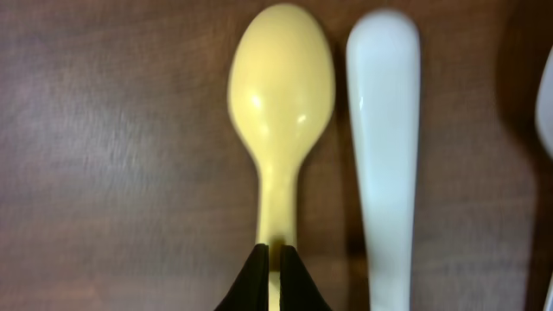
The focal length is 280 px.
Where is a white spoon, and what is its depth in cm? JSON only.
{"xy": [383, 42], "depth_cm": 8.4}
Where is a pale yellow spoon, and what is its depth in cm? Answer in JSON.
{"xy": [281, 82], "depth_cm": 8.7}
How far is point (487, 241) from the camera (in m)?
0.096
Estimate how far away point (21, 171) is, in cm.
11.4
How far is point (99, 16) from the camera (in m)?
0.104
